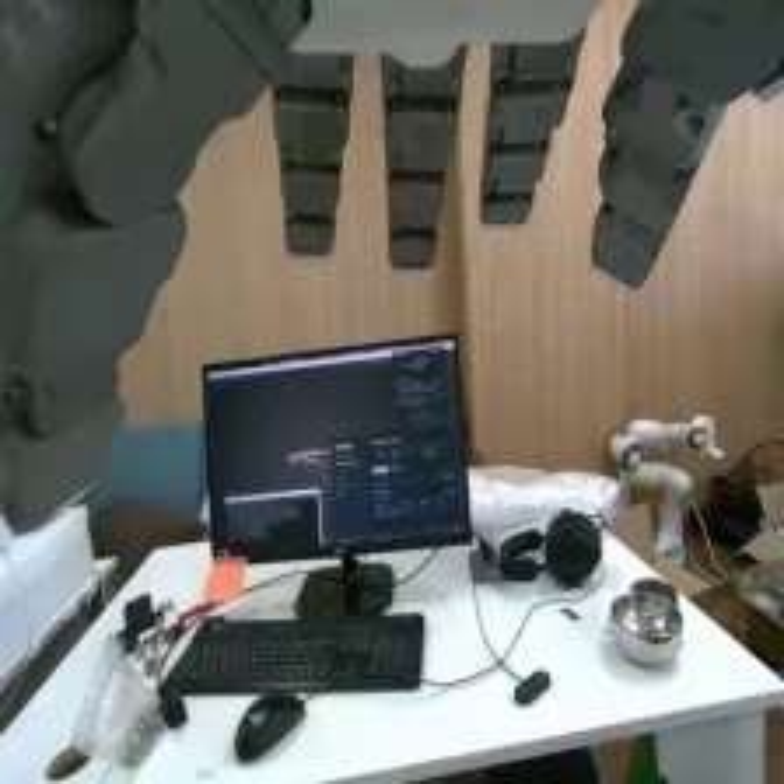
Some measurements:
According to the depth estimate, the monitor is 99.6 cm from the camera.
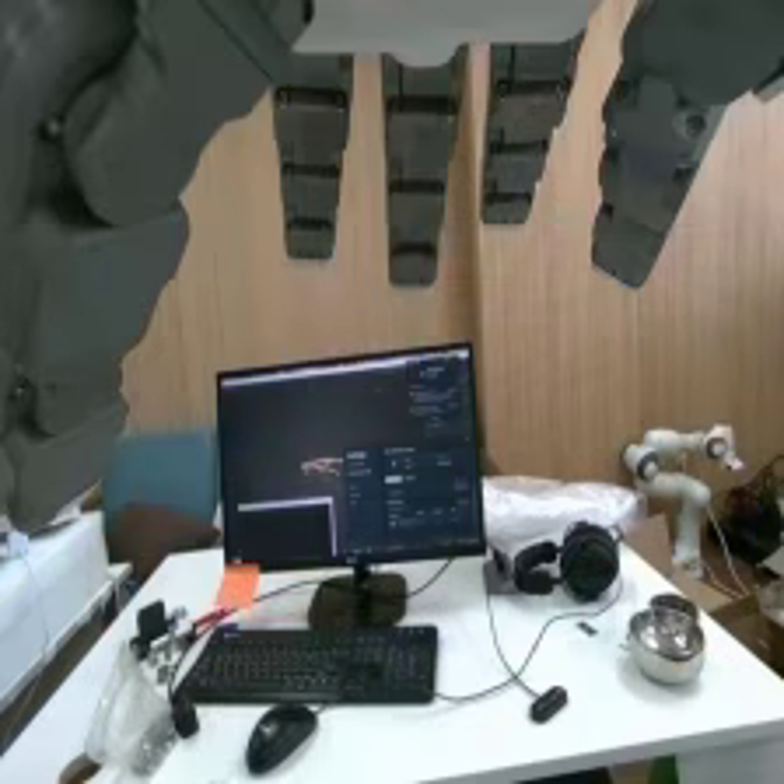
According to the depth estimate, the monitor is 98.9 cm from the camera.
